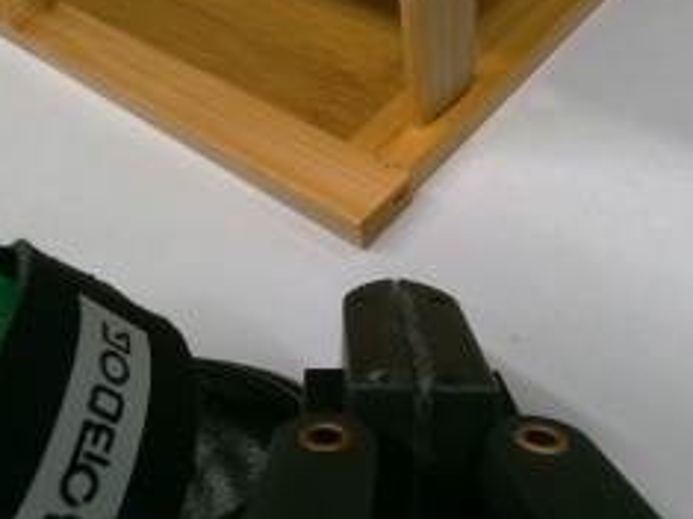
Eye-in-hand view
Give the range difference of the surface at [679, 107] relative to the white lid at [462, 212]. No white lid visible
Depth reading at the surface at [614, 216]? 15.4 cm
From where this photo was taken, how far away is the corner post? 14.7 cm
